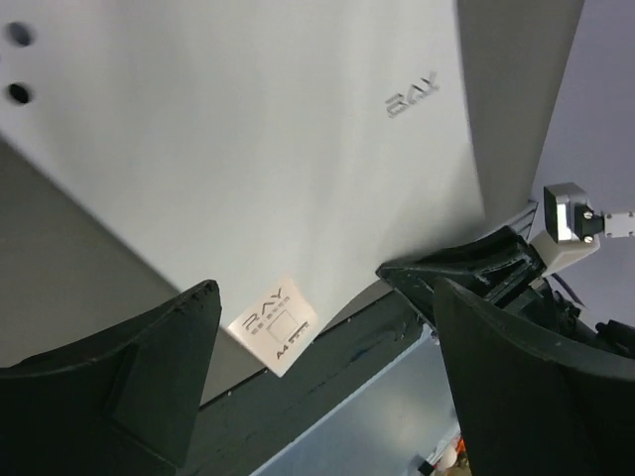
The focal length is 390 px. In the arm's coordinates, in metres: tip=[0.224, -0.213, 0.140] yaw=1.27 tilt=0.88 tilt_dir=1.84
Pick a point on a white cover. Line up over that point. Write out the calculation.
White cover: pixel (248, 149)
Spot straight below the gripper: (177, 208)
Error right in the image ≈ 0.052 m
Error up in the image ≈ 0.027 m
Image right, in the arm's axes = (cos(yaw), sin(yaw)) = (cos(1.27), sin(1.27)) = (0.296, 0.955)
Image up, in the arm's axes = (-sin(yaw), cos(yaw)) = (-0.955, 0.296)
Move = error right × image right + error up × image up = 0.052 × (0.296, 0.955) + 0.027 × (-0.955, 0.296) = (-0.010, 0.058) m
New position = tip + move = (0.224, -0.213) + (-0.010, 0.058) = (0.214, -0.155) m
Length of the move = √((-0.010)² + 0.058²) = 0.059 m
Lined up before moving (within 0.02 m)? 0.059 ≥ 0.02, so no
